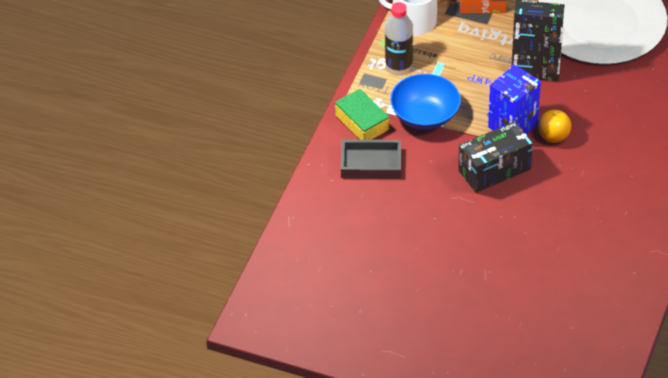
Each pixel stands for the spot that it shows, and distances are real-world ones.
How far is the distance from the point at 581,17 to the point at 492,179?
481 mm

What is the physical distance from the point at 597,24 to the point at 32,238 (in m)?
1.597

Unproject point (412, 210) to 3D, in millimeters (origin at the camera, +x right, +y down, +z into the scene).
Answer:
(146, 40, 4400)

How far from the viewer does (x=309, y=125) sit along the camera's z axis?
5825 millimetres

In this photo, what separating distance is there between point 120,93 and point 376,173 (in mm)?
1603

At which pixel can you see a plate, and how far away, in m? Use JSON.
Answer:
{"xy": [610, 28], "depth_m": 4.694}

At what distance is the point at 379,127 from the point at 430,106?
0.123m

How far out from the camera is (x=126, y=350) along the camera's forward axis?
5.376 meters

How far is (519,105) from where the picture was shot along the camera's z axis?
442.6 cm

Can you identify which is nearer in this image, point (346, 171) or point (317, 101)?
point (346, 171)

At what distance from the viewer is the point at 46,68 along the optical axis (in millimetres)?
5971

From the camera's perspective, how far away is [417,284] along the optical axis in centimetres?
428.3

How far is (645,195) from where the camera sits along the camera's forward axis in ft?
14.476

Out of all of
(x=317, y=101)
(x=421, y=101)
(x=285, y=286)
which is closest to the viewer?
(x=285, y=286)

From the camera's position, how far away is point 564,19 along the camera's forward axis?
4.714 meters

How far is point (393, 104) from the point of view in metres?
4.528

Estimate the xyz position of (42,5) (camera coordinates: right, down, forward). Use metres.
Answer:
(-0.756, -0.475, 6.122)

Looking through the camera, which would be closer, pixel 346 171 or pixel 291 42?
pixel 346 171
